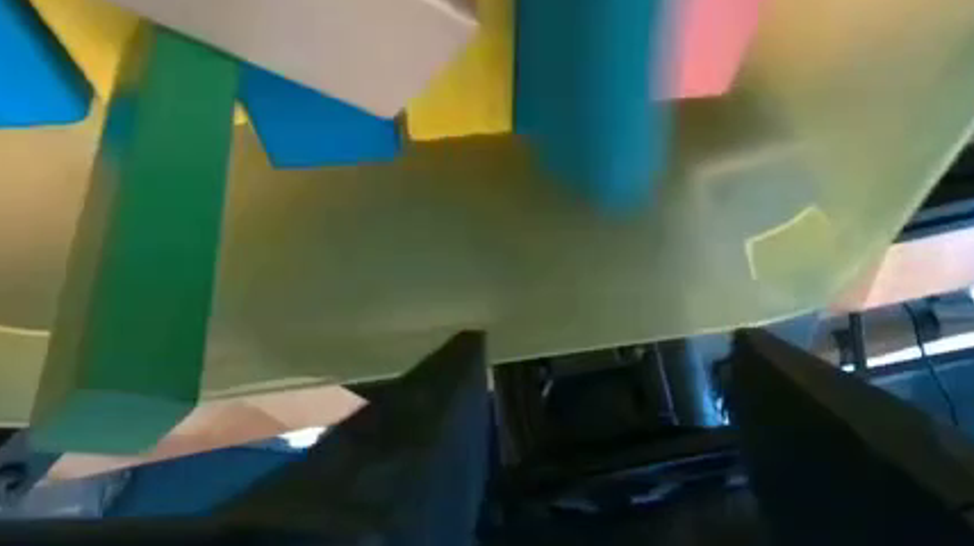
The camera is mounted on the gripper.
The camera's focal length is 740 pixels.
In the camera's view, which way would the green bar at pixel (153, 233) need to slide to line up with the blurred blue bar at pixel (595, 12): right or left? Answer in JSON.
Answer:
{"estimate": "right"}
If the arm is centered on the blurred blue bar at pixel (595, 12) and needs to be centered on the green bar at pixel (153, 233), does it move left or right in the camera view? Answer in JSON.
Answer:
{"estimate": "left"}
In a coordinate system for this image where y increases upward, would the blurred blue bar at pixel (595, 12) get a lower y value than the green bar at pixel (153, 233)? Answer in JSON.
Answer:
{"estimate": "no"}
